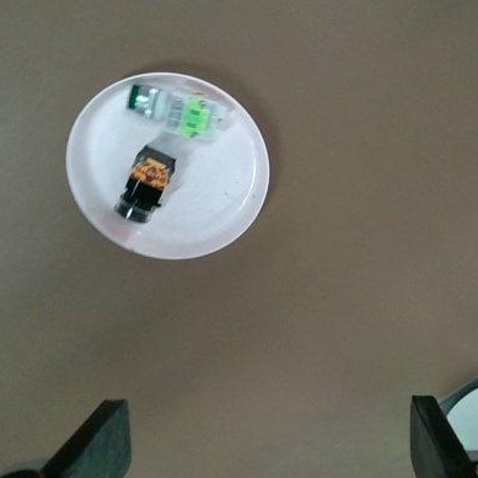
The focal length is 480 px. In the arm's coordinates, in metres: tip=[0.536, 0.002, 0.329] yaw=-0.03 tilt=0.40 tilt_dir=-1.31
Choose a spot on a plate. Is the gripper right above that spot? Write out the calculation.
Plate: pixel (234, 181)
Spot straight below the gripper: (249, 137)
Error right in the image: about -0.019 m
Error up in the image: about -0.045 m
Image right, in the arm's axes = (cos(yaw), sin(yaw)) = (cos(-0.03), sin(-0.03)) = (1.000, -0.030)
Image up, in the arm's axes = (-sin(yaw), cos(yaw)) = (0.030, 1.000)
Move = error right * image right + error up * image up = -0.019 * (1.000, -0.030) + (-0.045) * (0.030, 1.000) = (-0.020, -0.044) m
New position = tip + move = (0.536, 0.002) + (-0.020, -0.044) = (0.516, -0.042) m
Length of the move = sqrt((-0.020)^2 + (-0.044)^2) = 0.048 m
Lined up (within 0.02 m)? 0.048 >= 0.02, so no
